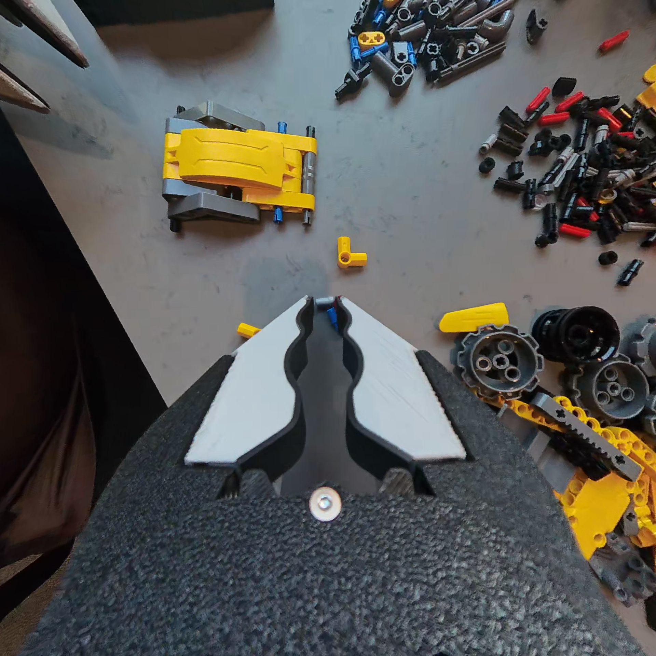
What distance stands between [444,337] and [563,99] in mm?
160

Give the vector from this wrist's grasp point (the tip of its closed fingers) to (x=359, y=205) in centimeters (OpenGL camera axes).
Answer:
(1.9, 5.7, -0.7)

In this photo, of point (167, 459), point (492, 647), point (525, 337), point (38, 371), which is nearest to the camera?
point (492, 647)

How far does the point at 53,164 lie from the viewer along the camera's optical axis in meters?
0.155

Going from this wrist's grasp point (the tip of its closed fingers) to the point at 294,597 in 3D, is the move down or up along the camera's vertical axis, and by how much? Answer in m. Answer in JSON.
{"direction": "down", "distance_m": 0.054}

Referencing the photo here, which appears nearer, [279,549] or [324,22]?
[279,549]

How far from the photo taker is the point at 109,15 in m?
0.153

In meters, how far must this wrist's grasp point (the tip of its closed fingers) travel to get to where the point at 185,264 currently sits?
0.083

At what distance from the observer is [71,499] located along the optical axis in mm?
233

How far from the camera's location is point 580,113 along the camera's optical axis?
161 mm

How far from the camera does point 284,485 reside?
0.153 m

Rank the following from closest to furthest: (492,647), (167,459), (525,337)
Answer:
(492,647) → (167,459) → (525,337)

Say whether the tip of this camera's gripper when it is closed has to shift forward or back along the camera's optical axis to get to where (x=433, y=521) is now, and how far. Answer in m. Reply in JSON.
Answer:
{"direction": "back", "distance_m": 0.104}

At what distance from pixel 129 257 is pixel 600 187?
264 millimetres

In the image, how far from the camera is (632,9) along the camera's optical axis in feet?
0.548

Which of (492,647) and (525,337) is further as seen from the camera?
(525,337)

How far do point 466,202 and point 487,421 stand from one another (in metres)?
0.138

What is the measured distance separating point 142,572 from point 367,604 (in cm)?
3.5

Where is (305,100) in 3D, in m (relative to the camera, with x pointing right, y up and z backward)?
(-0.013, 0.133, -0.161)

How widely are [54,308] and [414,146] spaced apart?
301 millimetres

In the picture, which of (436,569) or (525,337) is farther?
(525,337)

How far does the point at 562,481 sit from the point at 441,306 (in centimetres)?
11.0

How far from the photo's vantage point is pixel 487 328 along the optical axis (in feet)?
0.491

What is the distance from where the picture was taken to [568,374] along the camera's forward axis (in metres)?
0.154

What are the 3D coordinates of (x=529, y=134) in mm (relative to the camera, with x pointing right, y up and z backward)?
(117, 112, -159)

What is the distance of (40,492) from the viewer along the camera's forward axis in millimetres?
224

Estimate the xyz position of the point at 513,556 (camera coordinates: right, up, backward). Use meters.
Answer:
(0.030, -0.038, -0.045)
